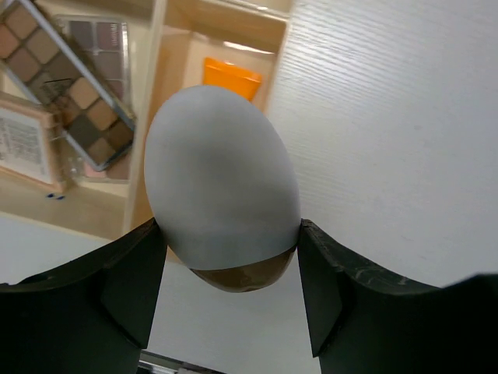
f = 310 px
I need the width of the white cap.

0.061 meters

